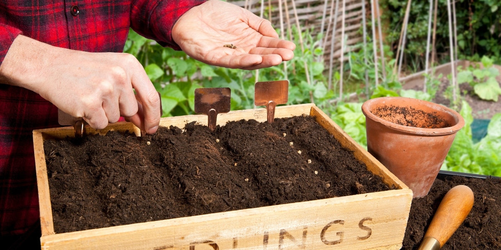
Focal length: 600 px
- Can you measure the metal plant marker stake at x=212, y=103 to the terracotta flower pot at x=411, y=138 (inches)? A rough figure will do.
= 12
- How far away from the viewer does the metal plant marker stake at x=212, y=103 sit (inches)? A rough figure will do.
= 35
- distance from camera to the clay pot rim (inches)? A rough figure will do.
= 30
